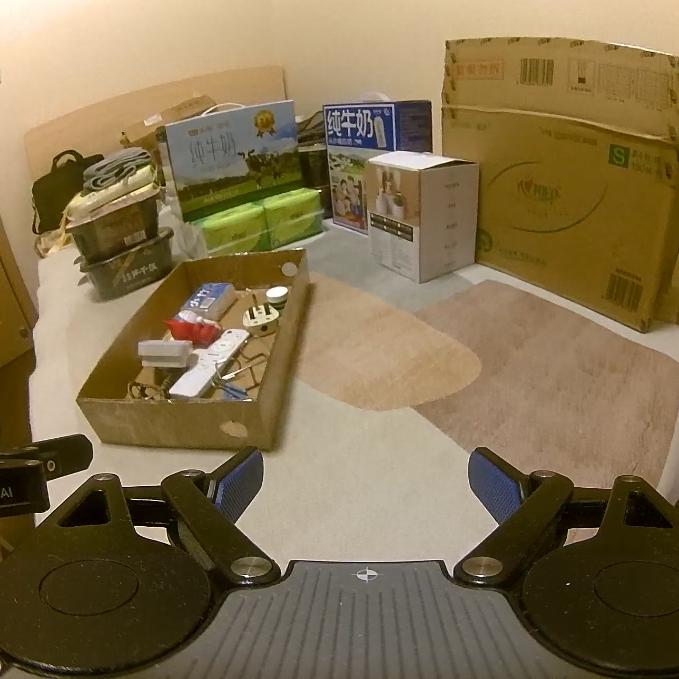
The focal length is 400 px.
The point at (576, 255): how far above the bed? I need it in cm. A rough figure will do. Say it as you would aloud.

seven centimetres

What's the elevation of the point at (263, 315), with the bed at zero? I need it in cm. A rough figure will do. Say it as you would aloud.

two centimetres

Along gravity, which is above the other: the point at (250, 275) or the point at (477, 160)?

the point at (477, 160)

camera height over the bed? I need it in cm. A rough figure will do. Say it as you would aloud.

twenty-nine centimetres

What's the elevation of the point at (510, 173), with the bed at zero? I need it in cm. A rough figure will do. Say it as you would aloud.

seventeen centimetres

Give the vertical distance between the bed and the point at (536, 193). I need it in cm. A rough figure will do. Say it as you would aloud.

fifteen centimetres

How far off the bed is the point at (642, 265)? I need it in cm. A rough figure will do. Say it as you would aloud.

ten centimetres

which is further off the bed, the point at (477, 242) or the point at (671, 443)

the point at (477, 242)

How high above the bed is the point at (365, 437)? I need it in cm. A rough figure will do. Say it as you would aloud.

zero centimetres

